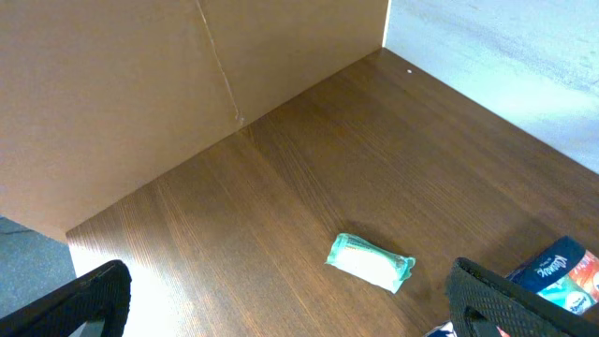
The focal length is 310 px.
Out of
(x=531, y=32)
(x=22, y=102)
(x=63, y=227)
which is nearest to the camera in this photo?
(x=22, y=102)

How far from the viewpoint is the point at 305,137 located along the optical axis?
630 mm

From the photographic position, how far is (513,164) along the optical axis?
0.54 metres

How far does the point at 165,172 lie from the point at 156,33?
0.28 m

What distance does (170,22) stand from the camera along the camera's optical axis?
1.429ft

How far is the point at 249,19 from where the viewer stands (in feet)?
1.66

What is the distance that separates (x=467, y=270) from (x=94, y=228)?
0.65 meters

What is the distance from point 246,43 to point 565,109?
551 mm

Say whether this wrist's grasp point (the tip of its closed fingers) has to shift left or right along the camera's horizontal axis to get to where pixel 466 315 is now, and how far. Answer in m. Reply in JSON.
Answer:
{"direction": "right", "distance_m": 0.048}

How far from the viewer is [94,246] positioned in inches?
21.18

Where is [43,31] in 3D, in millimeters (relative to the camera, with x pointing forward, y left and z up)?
(357, 304, 164)

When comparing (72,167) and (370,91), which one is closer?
(72,167)

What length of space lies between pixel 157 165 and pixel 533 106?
0.71 meters

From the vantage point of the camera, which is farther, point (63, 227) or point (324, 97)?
point (324, 97)

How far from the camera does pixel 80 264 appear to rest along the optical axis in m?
0.52

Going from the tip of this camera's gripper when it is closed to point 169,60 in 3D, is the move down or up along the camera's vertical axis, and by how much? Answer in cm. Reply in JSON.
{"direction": "up", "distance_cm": 20.4}

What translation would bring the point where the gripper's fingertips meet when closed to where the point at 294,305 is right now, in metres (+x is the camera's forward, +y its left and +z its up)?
(0.353, 0.008, -0.168)

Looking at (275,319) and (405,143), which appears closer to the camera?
(275,319)

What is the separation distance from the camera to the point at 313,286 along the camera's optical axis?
46.0cm

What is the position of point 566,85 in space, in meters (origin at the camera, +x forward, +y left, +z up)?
(0.481, -0.426, 0.134)

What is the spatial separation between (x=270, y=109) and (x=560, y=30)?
516 millimetres

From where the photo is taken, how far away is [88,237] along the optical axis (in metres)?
0.55

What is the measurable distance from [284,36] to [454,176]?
404 mm

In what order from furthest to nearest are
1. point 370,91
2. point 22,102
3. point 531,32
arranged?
point 370,91 → point 531,32 → point 22,102

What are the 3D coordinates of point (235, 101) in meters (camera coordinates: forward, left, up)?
(0.605, 0.129, 0.135)

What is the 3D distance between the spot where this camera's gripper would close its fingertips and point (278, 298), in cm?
39.7

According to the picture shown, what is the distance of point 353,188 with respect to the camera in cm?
54.9
